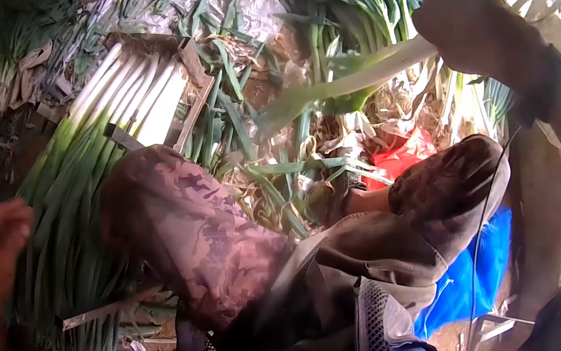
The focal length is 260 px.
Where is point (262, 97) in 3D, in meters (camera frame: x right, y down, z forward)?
(-0.063, -0.270, 0.886)

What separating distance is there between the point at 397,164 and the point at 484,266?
508 millimetres

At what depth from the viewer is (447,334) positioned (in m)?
0.715

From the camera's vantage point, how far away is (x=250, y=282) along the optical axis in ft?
1.319

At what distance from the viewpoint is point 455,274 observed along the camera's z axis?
0.668 meters

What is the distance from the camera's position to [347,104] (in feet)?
1.776

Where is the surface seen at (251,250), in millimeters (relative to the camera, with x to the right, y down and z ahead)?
(-51, 132, 447)

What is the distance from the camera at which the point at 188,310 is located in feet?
1.221

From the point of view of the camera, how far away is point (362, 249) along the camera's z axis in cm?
48.2

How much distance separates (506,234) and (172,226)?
1080 millimetres

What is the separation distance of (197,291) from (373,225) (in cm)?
34.7

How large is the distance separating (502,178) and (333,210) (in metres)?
0.503

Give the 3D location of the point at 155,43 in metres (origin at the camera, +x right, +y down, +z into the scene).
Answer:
(-0.316, -0.337, 0.555)

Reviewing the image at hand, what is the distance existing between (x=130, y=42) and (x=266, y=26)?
1.936 feet

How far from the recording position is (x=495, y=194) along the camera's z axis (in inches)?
13.39

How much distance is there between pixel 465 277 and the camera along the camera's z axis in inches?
25.50

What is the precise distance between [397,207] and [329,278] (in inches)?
10.04

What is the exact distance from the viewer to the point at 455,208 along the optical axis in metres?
0.372
